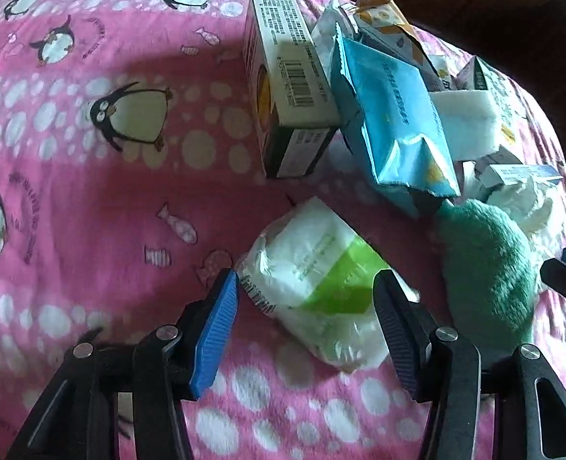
Q: Give me the depth of the point at (219, 146). (Unit: millimeters)
A: ~157 mm
Q: camera to the point at (310, 190) distance pls
(Unit: millimeters)
A: ~163 mm
Q: The point at (501, 107) or the point at (298, 112): which one is nearer the camera?
A: the point at (298, 112)
Q: Give an estimate of the distance between the point at (304, 301) and the point at (501, 107). (Unit: millimeters)
A: ~226 mm
